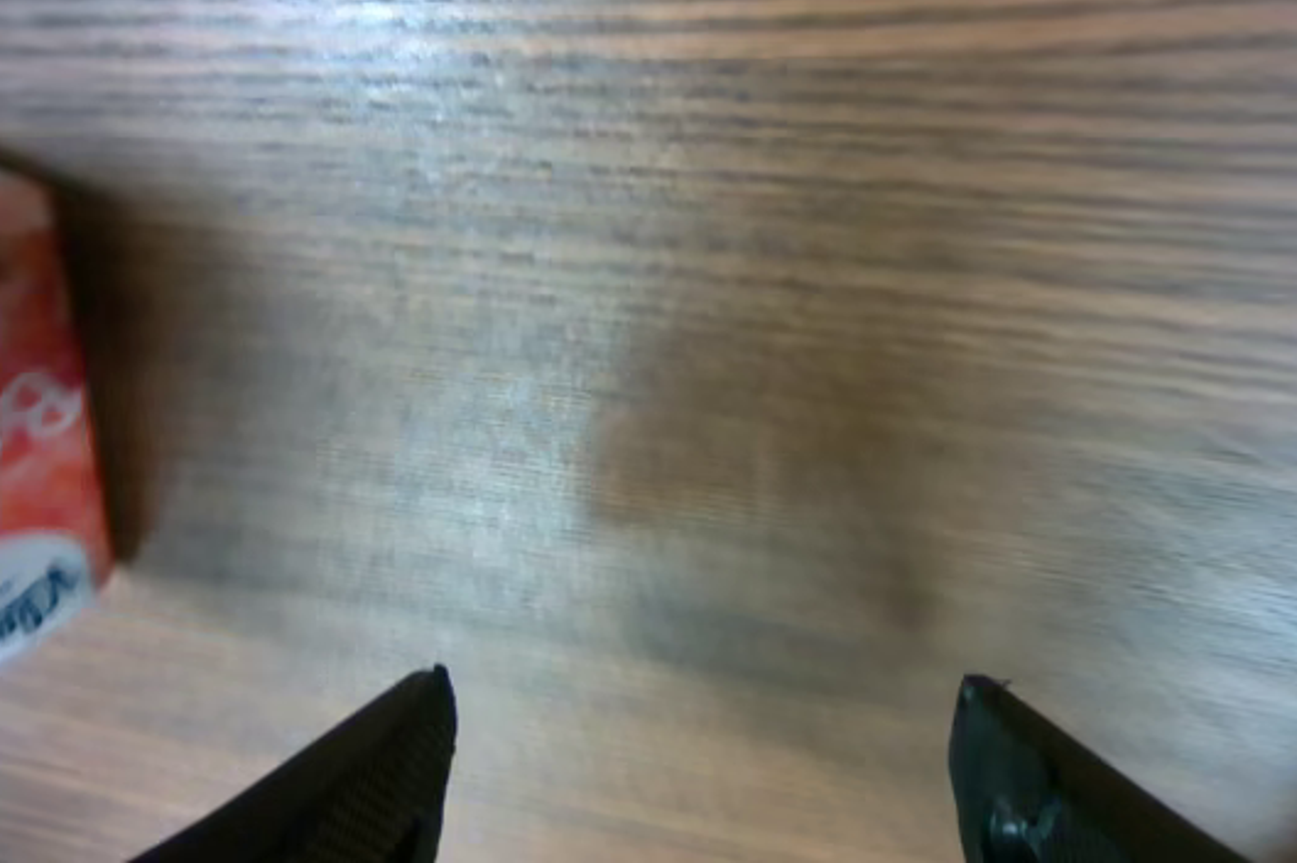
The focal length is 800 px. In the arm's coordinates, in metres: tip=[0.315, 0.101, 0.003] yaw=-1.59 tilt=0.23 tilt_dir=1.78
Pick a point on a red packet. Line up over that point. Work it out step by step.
Red packet: pixel (13, 506)
Spot straight below the gripper: (729, 612)
Gap right in the image ≈ -0.102 m
Gap up in the image ≈ 0.010 m
Image right, in the arm's axes = (cos(yaw), sin(yaw)) = (cos(-1.59), sin(-1.59)) = (-0.019, -1.000)
Image up, in the arm's axes = (-sin(yaw), cos(yaw)) = (1.000, -0.019)
Move = gap right × image right + gap up × image up = -0.102 × (-0.019, -1.000) + 0.010 × (1.000, -0.019) = (0.012, 0.102) m
New position = tip + move = (0.315, 0.101) + (0.012, 0.102) = (0.327, 0.203) m
Length of the move = √(0.012² + 0.102²) = 0.103 m
Lined up to begin with (within 0.02 m)? 0.103 ≥ 0.02, so no
